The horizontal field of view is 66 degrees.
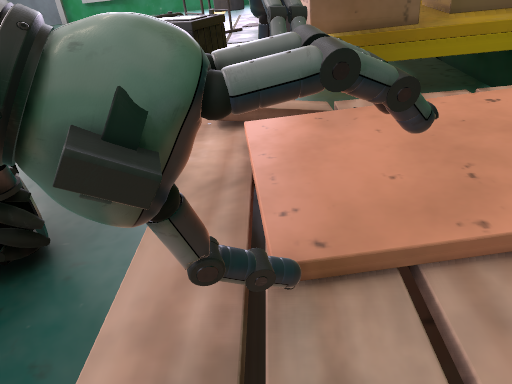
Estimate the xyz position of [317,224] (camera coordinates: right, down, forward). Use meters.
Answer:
(0.048, 0.025, 0.305)

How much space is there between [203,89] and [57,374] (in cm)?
35.1

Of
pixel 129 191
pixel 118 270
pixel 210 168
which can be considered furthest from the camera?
pixel 118 270

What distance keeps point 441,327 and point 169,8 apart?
14.469ft

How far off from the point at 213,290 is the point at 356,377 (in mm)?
112

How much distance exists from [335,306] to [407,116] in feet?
0.440

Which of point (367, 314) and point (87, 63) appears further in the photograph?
point (367, 314)

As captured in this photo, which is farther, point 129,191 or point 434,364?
point 434,364

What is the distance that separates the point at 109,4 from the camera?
4050mm

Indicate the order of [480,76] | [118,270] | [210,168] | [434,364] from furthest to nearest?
[480,76] > [118,270] > [210,168] > [434,364]

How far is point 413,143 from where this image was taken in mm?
415

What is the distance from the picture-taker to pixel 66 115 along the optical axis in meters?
0.129

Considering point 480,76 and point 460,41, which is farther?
point 480,76

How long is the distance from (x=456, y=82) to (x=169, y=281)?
1017 mm

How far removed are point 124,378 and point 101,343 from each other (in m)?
0.034

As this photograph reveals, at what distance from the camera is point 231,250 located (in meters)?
0.220

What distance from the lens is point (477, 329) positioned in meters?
0.229

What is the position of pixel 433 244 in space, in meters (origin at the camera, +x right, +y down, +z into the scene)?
(0.123, 0.036, 0.272)

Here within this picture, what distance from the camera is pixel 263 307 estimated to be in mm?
418

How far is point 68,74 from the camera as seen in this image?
12.8 cm

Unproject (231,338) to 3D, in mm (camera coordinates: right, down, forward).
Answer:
(-15, 89, 240)

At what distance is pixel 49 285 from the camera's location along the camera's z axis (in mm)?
483

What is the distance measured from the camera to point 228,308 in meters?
0.262
